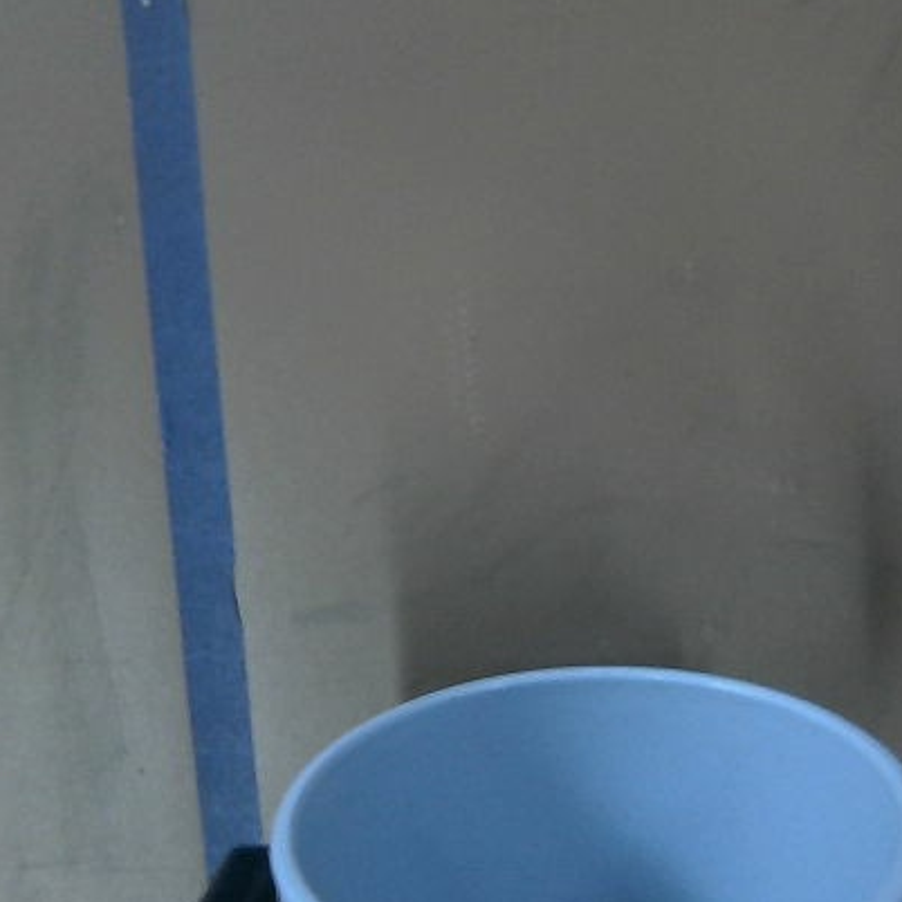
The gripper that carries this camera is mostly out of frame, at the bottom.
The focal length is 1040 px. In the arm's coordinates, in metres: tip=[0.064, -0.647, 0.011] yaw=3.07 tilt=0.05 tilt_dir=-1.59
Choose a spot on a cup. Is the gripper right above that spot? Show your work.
Cup: at (557, 844)
Where the gripper would land: (601, 854)
Gap right in the image: about -0.006 m
Gap up in the image: about 0.002 m
Image right, in the arm's axes = (cos(yaw), sin(yaw)) = (cos(3.07), sin(3.07)) = (-0.997, 0.072)
Image up, in the arm's axes = (-sin(yaw), cos(yaw)) = (-0.072, -0.997)
Move = gap right * image right + gap up * image up = -0.006 * (-0.997, 0.072) + 0.002 * (-0.072, -0.997) = (0.006, -0.002) m
Target = tip + move = (0.064, -0.647) + (0.006, -0.002) = (0.070, -0.649) m
Distance to move = sqrt(0.006^2 + (-0.002)^2) = 0.006 m
Lined up (within 0.02 m)? 0.006 < 0.02, so yes
